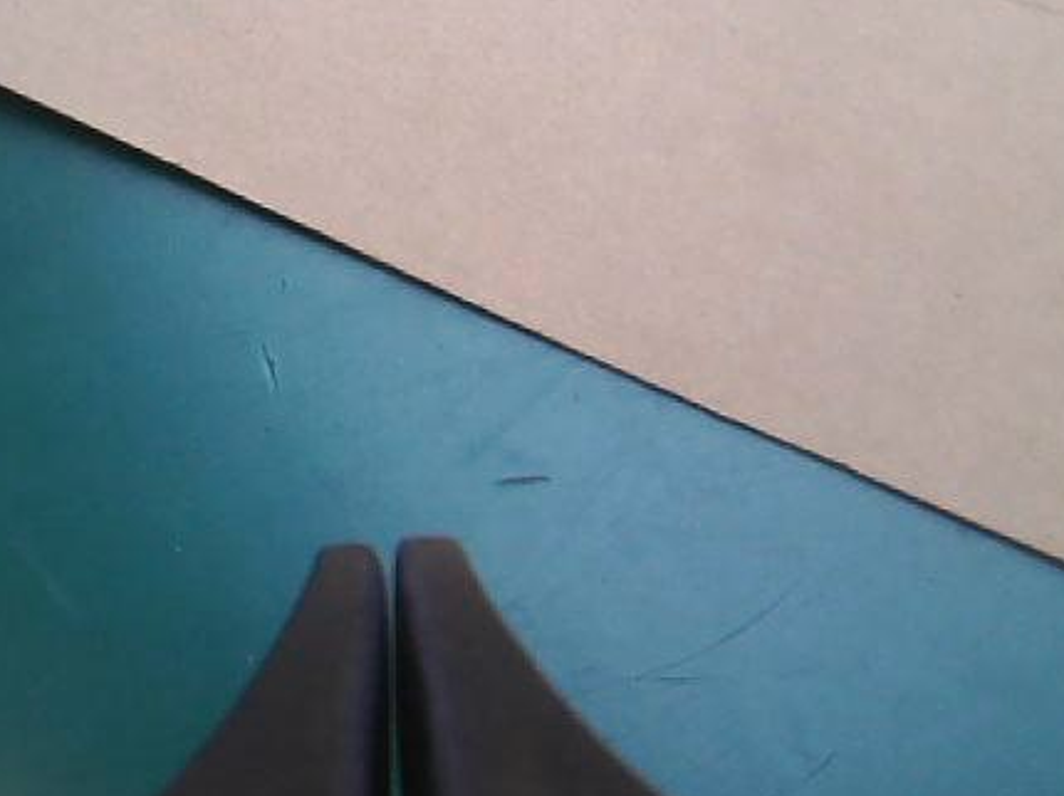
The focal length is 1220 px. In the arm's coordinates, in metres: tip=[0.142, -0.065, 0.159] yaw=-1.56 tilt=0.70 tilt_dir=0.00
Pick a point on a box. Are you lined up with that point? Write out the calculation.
Box: at (582, 25)
Going straight down, the gripper lands at: (384, 681)
Gap right in the image ≈ 0.044 m
Gap up in the image ≈ 0.128 m
Image right, in the arm's axes = (cos(yaw), sin(yaw)) = (cos(-1.56), sin(-1.56)) = (0.011, -1.000)
Image up, in the arm's axes = (-sin(yaw), cos(yaw)) = (1.000, 0.011)
Move = gap right × image right + gap up × image up = 0.044 × (0.011, -1.000) + 0.128 × (1.000, 0.011) = (0.128, -0.043) m
New position = tip + move = (0.142, -0.065) + (0.128, -0.043) = (0.270, -0.108) m
Length of the move = √(0.128² + (-0.043)²) = 0.135 m
Lined up (within 0.02 m)? 0.135 ≥ 0.02, so no
